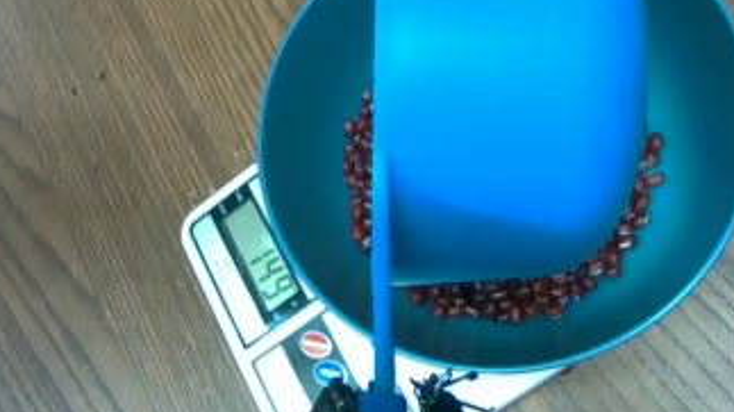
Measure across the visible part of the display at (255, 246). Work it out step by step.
True span ≈ 5.2 cm
Edge pixels: (236, 208), (283, 303)
Apparent span = √((283 - 236)² + (303 - 208)²) = 106 px
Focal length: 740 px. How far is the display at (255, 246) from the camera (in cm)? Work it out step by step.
Distance = focal length × true span / apparent span = 740 × 5.2 / 106 = 36.3 cm
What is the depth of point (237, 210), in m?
0.354
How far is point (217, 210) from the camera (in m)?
0.356
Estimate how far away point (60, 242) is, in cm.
39.1
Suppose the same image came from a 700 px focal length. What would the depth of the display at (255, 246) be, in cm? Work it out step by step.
Distance = focal length × true span / apparent span = 700 × 5.2 / 106 = 34.3 cm
